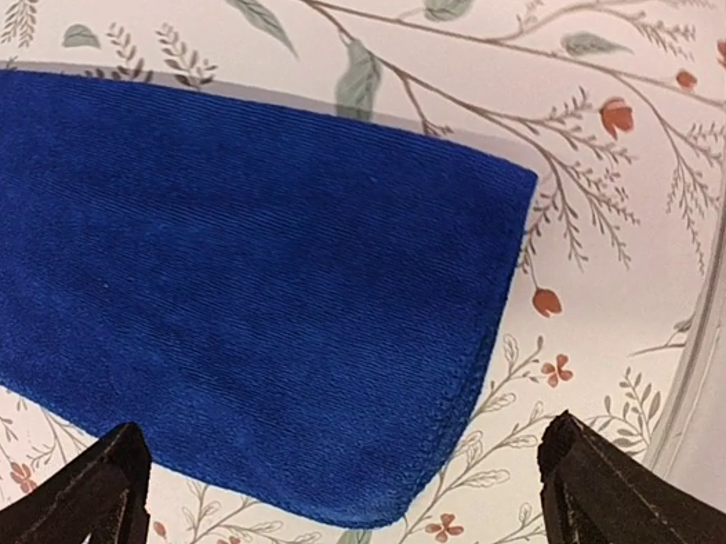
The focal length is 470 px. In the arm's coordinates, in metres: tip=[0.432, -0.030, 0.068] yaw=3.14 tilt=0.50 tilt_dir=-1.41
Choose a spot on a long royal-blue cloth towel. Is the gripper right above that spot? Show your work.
Long royal-blue cloth towel: at (264, 283)
Where the gripper would land: (360, 374)
Error right in the picture ≈ -0.031 m
Error up in the picture ≈ 0.032 m
Picture right, in the arm's axes = (cos(yaw), sin(yaw)) = (cos(3.14), sin(3.14)) = (-1.000, 0.002)
Picture up, in the arm's axes = (-sin(yaw), cos(yaw)) = (-0.002, -1.000)
Move = error right × picture right + error up × picture up = -0.031 × (-1.000, 0.002) + 0.032 × (-0.002, -1.000) = (0.031, -0.032) m
Target = tip + move = (0.432, -0.030) + (0.031, -0.032) = (0.463, -0.062) m
Distance to move = √(0.031² + (-0.032)²) = 0.045 m
Lined up (within 0.02 m)? 0.045 ≥ 0.02, so no
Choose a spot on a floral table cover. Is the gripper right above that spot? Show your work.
Floral table cover: at (547, 17)
Where the gripper would land: (360, 374)
Error right in the picture ≈ 0.076 m
Error up in the picture ≈ 0.127 m
Picture right, in the arm's axes = (cos(yaw), sin(yaw)) = (cos(3.14), sin(3.14)) = (-1.000, 0.002)
Picture up, in the arm's axes = (-sin(yaw), cos(yaw)) = (-0.002, -1.000)
Move = error right × picture right + error up × picture up = 0.076 × (-1.000, 0.002) + 0.127 × (-0.002, -1.000) = (-0.076, -0.127) m
Target = tip + move = (0.432, -0.030) + (-0.076, -0.127) = (0.356, -0.157) m
Distance to move = √((-0.076)² + (-0.127)²) = 0.148 m
Lined up (within 0.02 m)? 0.148 ≥ 0.02, so no
